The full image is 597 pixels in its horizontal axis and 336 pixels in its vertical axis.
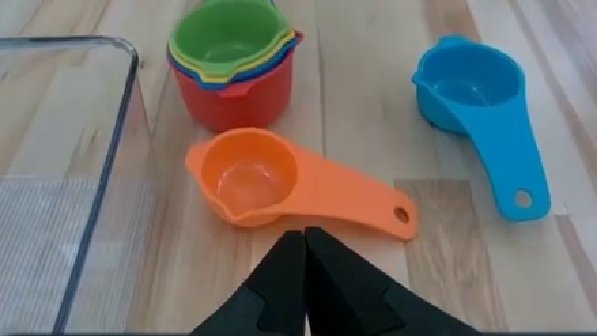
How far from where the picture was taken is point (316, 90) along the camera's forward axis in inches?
13.05

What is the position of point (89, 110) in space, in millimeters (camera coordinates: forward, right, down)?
(319, -158, -43)

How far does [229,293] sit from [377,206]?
0.095 m

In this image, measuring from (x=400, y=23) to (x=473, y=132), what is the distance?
0.512 ft

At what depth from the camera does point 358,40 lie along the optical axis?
0.368 m

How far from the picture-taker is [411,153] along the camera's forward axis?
0.970 ft

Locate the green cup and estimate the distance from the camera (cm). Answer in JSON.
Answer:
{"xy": [225, 33], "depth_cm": 29.5}

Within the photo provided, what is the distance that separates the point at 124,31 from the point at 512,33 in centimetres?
32.7

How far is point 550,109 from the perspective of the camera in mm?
320

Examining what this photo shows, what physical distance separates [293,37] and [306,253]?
0.689ft

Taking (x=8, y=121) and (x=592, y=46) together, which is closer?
(x=8, y=121)

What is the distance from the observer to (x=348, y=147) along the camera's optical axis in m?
0.298

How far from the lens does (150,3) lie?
40.5 centimetres

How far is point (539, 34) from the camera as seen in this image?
14.60 inches

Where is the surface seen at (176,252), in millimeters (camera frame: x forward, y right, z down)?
(249, -71, 49)

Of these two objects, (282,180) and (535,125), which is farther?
(535,125)

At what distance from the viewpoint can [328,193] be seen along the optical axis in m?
0.246

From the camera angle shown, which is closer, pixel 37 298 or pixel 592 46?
pixel 37 298
